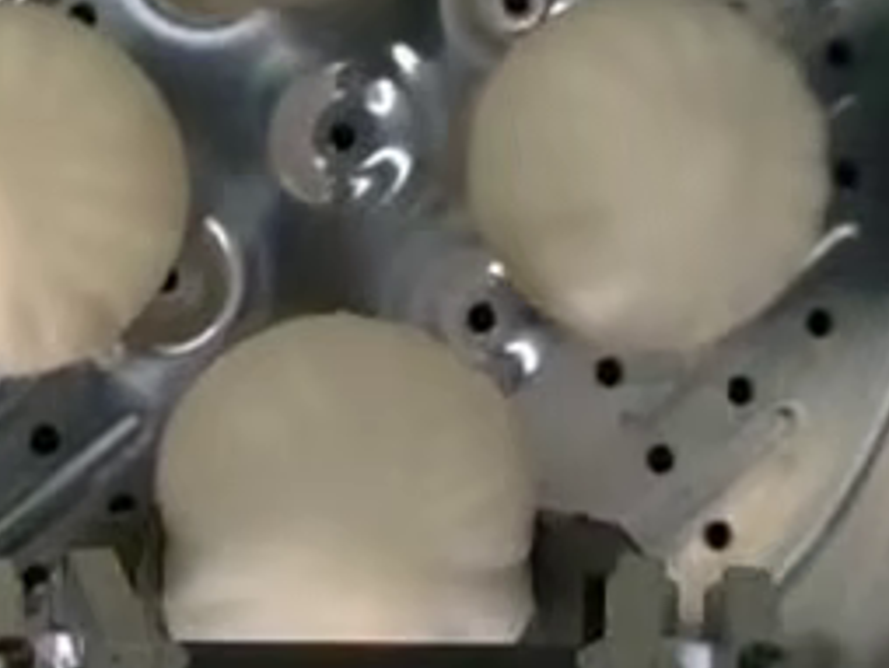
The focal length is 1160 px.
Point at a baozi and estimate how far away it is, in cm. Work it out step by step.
Location: (337, 473)
Edge pixels: (159, 477), (530, 477)
Size in the image = 530 - 159 = 371 px
Real size ~ 7.3 cm
Distance = focal length * real size / size in the image = 1160 * 7.3 / 371 = 22.8 cm
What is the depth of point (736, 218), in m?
0.226
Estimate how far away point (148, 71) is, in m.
0.260
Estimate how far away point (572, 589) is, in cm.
19.9
